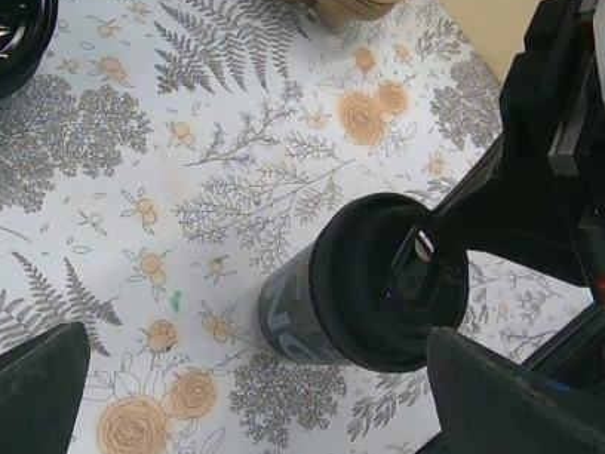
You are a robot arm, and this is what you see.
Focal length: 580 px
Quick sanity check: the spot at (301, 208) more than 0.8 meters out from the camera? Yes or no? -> no
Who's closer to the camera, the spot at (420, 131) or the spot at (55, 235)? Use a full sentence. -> Of the spot at (420, 131) and the spot at (55, 235), the camera is closer to the spot at (55, 235).
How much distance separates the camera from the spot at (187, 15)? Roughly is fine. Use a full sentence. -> From where the picture was taken, the spot at (187, 15) is about 0.41 meters away.
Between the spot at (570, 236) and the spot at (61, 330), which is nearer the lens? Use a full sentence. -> Between the spot at (61, 330) and the spot at (570, 236), the lens is nearest to the spot at (61, 330).
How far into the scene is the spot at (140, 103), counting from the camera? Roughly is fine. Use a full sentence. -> In camera coordinates, the spot at (140, 103) has a depth of 0.38 meters.
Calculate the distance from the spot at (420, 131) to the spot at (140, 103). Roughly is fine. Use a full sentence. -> The spot at (140, 103) lies at a distance from the spot at (420, 131) of about 0.24 meters.
